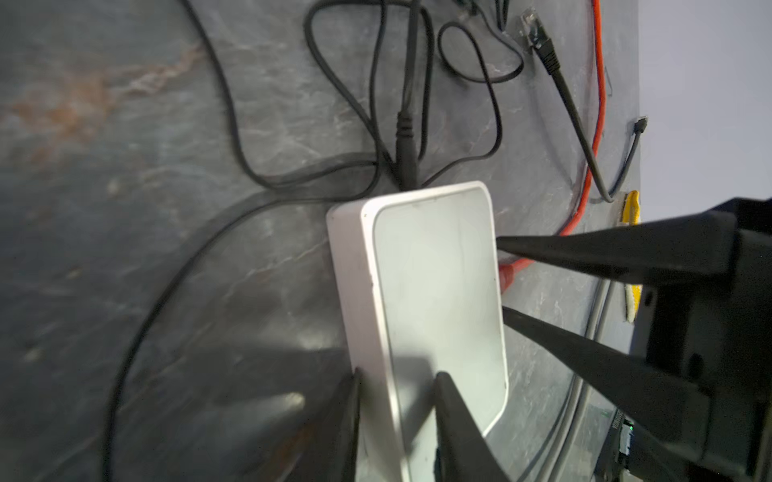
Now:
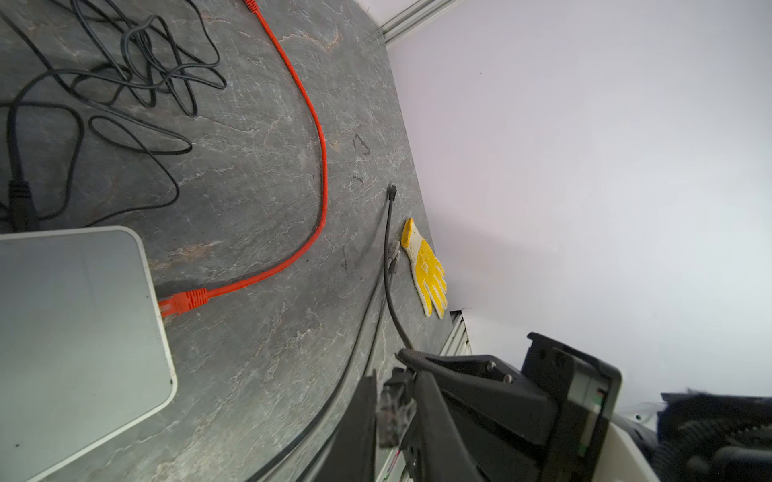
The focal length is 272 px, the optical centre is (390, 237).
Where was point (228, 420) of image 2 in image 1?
[500, 427]
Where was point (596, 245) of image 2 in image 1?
out of view
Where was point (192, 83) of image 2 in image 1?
out of view
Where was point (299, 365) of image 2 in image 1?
[546, 370]
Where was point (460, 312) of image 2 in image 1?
hidden
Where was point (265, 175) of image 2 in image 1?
[542, 121]
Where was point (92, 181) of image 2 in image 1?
[433, 118]
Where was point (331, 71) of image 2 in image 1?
out of view
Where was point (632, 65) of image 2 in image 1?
out of view
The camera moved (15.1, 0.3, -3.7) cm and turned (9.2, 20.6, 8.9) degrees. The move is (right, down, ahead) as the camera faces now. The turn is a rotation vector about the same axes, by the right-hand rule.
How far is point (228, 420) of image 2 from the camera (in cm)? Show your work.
Match in image 1: (500, 427)
Lens distortion: small, but non-square pixels can throw off triangulation
Depth ≈ 20.7 cm
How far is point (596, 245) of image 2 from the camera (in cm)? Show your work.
Match in image 1: out of view, so can't triangulate
Depth ≈ 60.5 cm
